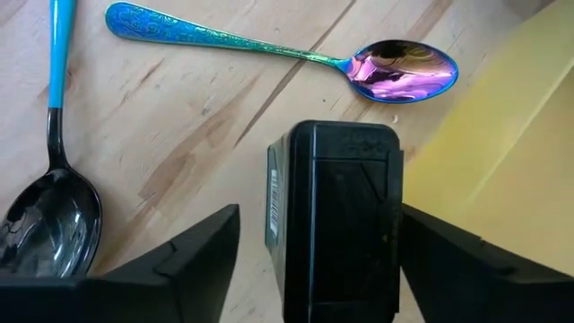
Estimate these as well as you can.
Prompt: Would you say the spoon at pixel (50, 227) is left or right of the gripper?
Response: left

